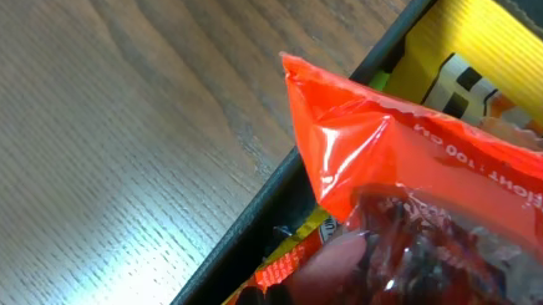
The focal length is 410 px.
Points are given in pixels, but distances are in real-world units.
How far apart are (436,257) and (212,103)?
0.113m

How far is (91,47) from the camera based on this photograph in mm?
187

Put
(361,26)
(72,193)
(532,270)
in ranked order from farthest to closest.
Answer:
(72,193), (361,26), (532,270)

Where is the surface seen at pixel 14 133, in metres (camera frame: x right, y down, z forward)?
(-0.127, -0.009, 0.194)

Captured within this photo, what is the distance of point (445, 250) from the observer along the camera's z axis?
101 millimetres

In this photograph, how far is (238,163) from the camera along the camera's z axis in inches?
6.93

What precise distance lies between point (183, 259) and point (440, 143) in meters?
0.127

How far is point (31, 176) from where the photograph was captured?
0.633 feet

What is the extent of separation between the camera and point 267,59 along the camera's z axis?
6.85 inches

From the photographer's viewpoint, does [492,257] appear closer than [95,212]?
Yes

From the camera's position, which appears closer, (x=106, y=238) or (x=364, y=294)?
(x=364, y=294)

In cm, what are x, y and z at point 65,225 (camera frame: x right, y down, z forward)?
(-10.0, 3.5, 19.0)

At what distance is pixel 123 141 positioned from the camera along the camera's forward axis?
185 millimetres

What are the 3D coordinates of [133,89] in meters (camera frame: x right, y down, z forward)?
(-0.063, -0.029, 0.184)

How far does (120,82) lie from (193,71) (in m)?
0.036

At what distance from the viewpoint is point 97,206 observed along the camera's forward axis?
187mm

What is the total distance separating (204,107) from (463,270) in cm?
12.0

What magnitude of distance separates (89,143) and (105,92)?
2.5cm

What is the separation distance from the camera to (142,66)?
0.183m

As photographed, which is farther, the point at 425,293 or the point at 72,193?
the point at 72,193

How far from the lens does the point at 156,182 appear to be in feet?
0.598

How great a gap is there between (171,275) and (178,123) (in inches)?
2.73

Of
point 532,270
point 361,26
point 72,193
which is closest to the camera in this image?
point 532,270
